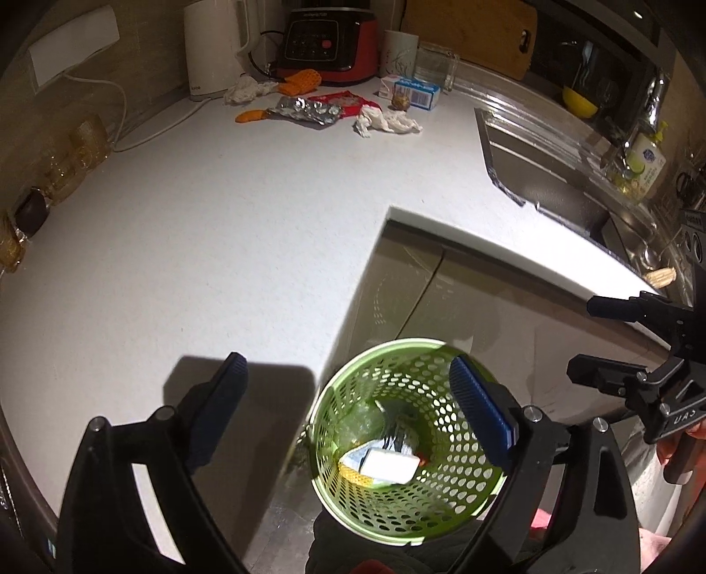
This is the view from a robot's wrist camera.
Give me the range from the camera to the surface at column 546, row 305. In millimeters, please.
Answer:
~275 millimeters
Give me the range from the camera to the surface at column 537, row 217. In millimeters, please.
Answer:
~263 millimeters
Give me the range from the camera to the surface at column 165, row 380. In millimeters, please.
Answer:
~140 millimeters
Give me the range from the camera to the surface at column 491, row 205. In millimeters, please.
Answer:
~260 millimeters
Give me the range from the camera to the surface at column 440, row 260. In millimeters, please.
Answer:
~291 millimeters
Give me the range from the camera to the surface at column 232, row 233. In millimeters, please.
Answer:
~210 millimeters
